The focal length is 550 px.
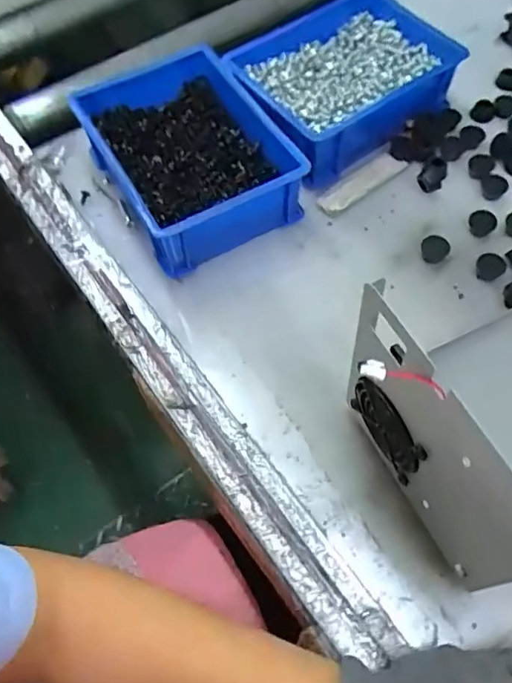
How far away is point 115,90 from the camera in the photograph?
0.538 metres

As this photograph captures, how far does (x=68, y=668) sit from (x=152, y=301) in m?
0.276

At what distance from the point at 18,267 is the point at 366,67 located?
0.922 m

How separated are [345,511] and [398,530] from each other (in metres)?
0.040

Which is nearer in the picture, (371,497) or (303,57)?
(371,497)

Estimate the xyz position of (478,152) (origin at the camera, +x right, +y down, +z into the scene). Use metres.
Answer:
(0.218, -0.185, 0.544)

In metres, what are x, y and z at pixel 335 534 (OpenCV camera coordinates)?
(0.056, 0.136, 0.384)

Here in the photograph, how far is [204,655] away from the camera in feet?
1.074

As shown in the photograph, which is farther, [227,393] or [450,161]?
[450,161]

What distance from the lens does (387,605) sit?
0.357 meters

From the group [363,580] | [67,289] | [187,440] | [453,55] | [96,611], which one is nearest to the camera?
[96,611]

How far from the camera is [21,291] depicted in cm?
125.8

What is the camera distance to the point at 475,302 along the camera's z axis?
18.57 inches

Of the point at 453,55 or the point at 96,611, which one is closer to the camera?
the point at 96,611

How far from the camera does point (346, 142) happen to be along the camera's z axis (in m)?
0.512

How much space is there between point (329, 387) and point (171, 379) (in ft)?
0.415

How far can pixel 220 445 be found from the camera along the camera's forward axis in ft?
1.369

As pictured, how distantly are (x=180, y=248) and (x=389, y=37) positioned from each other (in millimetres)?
325

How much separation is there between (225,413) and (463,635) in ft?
0.728

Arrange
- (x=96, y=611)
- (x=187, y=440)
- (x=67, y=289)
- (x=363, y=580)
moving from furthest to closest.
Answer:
(x=67, y=289) > (x=187, y=440) > (x=363, y=580) > (x=96, y=611)

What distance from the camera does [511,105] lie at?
1.890 feet

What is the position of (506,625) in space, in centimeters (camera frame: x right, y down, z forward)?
(16.4, 18.6, 35.1)

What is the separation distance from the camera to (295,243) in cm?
50.1
